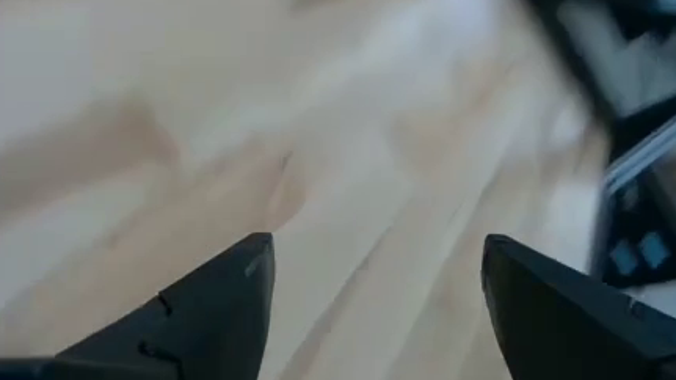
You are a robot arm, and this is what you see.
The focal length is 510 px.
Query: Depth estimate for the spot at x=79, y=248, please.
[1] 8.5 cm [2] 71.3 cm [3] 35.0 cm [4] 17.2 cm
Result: 4
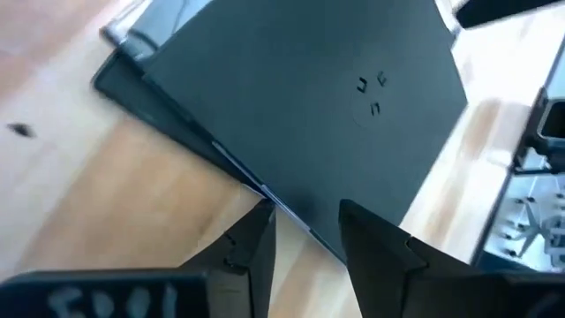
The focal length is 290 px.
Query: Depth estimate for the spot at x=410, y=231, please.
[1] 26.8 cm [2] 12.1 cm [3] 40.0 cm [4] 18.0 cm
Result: 4
